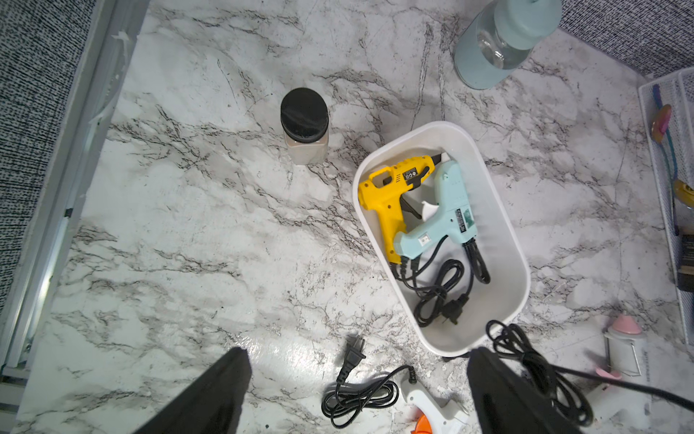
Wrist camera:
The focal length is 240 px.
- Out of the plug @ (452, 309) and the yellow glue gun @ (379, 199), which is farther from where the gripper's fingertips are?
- the plug
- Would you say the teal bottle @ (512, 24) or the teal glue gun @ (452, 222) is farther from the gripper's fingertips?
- the teal bottle
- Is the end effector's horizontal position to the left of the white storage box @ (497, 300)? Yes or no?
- yes
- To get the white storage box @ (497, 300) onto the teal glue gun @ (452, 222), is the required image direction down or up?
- up
